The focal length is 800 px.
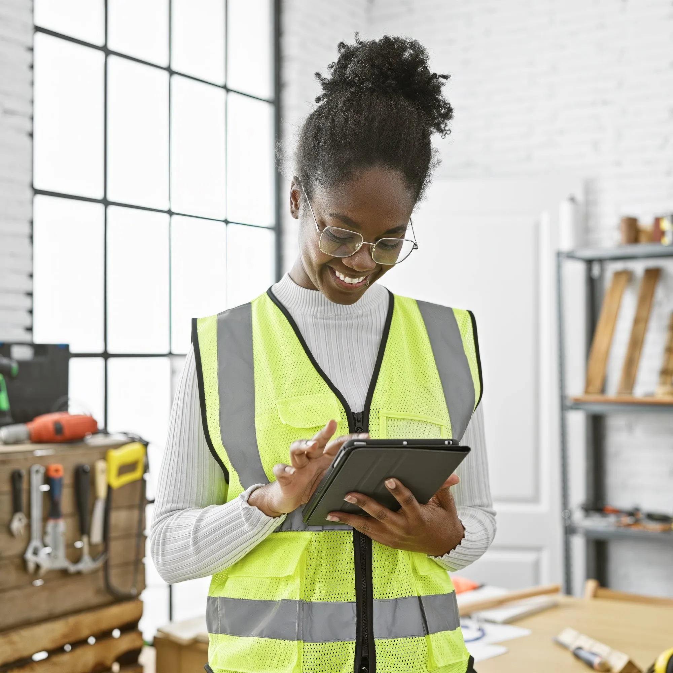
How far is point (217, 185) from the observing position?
4.05m

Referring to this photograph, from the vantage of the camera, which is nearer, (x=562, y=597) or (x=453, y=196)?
(x=562, y=597)

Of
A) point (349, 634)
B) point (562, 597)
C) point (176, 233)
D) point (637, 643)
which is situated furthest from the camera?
point (176, 233)

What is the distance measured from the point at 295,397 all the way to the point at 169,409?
2588 mm

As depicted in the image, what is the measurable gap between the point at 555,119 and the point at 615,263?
2.80ft

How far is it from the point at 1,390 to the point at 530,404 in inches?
107

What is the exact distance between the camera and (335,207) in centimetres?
123

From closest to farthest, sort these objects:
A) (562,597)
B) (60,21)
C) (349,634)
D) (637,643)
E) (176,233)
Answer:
(349,634) → (637,643) → (562,597) → (60,21) → (176,233)

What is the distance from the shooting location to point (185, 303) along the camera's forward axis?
3809 millimetres

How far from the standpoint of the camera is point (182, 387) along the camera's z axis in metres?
1.25

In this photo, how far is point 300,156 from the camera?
1.34m

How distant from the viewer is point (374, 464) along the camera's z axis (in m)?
1.07

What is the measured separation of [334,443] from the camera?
1.06 m

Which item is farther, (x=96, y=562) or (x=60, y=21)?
(x=60, y=21)

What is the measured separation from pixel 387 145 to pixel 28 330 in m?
2.13

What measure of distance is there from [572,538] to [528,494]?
0.34 m

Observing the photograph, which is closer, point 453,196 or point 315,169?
point 315,169

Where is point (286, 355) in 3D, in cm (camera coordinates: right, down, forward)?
(-8, 3, 128)

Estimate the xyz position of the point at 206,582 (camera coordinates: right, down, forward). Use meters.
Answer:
(-0.63, 1.19, 3.87)

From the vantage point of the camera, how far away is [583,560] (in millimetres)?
4164

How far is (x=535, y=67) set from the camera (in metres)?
4.43

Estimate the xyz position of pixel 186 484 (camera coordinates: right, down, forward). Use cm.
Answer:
(-23, 23, 123)

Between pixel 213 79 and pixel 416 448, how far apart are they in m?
3.39
